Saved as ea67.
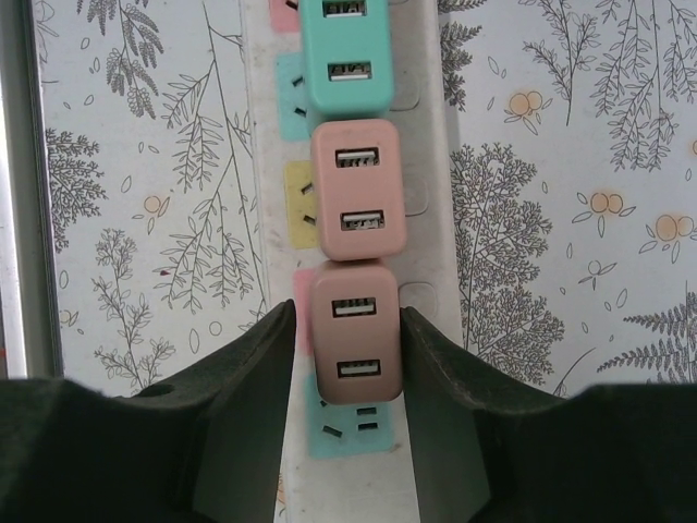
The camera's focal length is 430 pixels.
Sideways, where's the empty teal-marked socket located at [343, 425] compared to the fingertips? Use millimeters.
left: 1 mm
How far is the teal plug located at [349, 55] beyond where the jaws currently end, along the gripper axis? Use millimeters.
about 41 mm
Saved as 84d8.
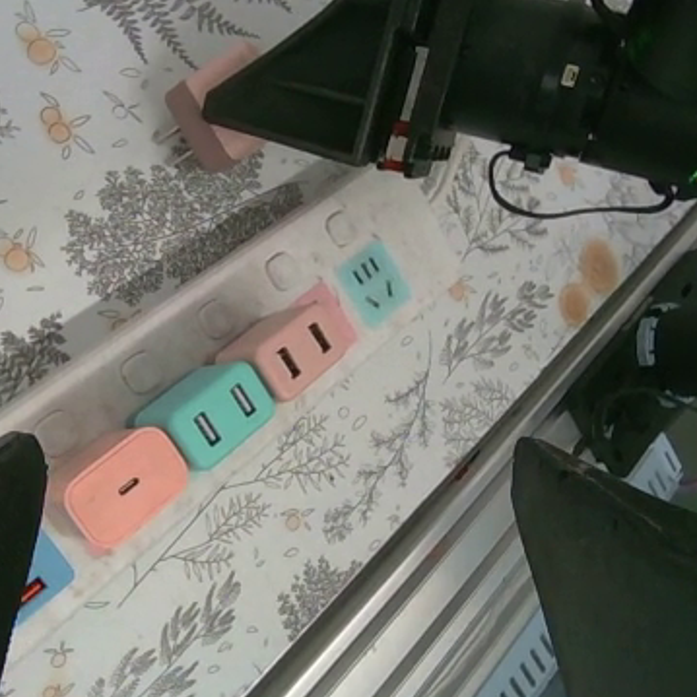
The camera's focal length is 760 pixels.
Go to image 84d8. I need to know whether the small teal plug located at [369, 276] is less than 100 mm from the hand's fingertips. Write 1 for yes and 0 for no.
0
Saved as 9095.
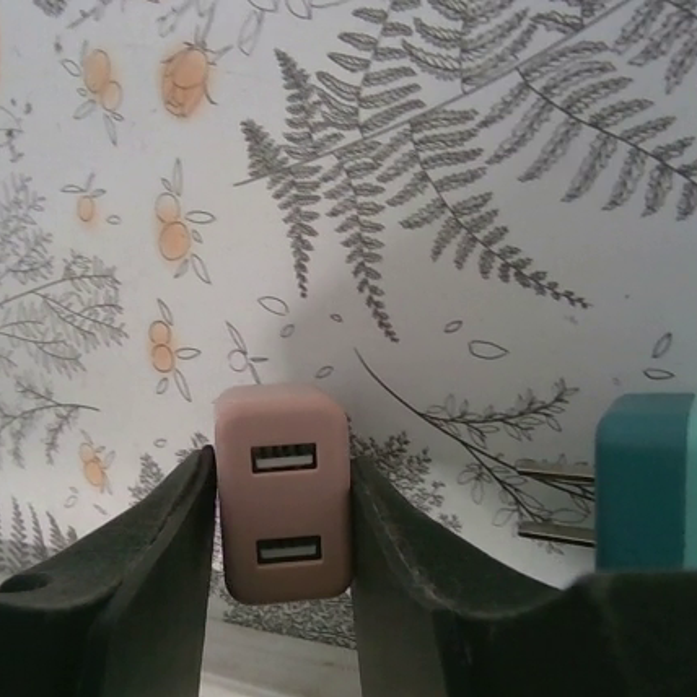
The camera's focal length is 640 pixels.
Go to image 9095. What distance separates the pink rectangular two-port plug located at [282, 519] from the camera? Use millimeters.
about 129 mm
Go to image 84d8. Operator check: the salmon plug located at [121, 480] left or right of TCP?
left
